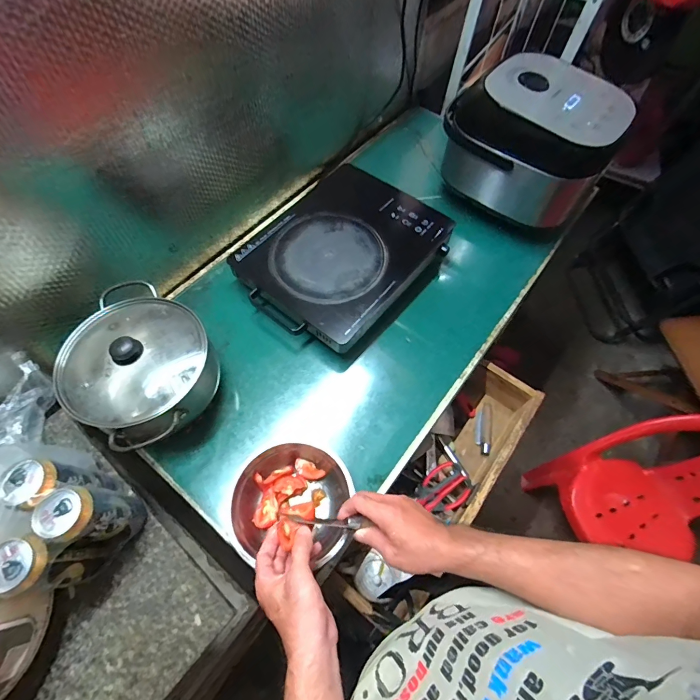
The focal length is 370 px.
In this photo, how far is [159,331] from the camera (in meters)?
0.585

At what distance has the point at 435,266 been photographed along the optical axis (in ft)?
2.718

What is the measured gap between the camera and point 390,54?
0.942 m

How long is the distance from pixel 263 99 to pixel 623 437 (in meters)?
1.324

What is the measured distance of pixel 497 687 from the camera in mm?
260

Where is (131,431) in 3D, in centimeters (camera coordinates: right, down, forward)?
(-32.9, 12.3, 56.2)

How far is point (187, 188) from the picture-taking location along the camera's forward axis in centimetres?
70.0

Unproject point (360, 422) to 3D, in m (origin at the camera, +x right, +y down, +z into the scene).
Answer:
(0.018, 0.128, 0.661)

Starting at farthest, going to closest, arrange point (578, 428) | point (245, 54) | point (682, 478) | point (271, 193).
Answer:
point (578, 428)
point (682, 478)
point (271, 193)
point (245, 54)

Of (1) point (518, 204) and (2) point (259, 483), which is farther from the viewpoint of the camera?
(1) point (518, 204)

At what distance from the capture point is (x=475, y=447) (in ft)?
2.675

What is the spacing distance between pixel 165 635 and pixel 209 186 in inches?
30.12

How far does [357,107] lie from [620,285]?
5.259 feet

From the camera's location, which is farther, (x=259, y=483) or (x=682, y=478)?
(x=682, y=478)

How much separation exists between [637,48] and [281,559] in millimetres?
1740

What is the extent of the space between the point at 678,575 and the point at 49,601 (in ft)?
2.428

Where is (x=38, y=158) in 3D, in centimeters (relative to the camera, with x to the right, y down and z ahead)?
(-41.1, -25.2, 49.2)

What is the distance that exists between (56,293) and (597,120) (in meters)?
1.043

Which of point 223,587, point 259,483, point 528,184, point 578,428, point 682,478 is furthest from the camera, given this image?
point 578,428

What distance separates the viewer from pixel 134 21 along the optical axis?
1.619 feet

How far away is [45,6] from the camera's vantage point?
41.7 cm

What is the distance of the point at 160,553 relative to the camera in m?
0.577
